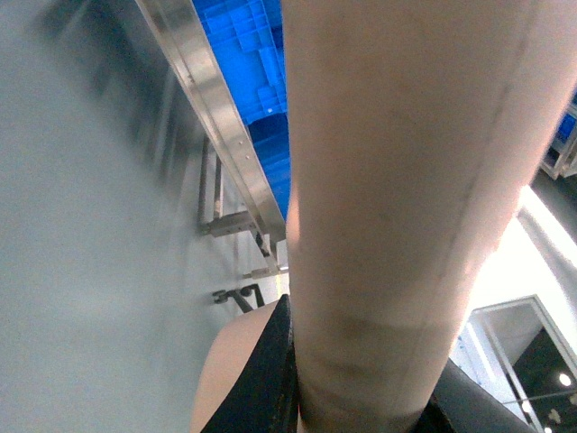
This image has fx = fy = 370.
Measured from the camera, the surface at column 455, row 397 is 65 mm away.
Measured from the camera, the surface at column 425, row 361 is 60 mm away.
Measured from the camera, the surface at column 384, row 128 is 45 mm away.
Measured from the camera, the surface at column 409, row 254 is 53 mm away.
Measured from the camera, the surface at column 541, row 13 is 38 mm away.
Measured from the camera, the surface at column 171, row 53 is 816 mm away.
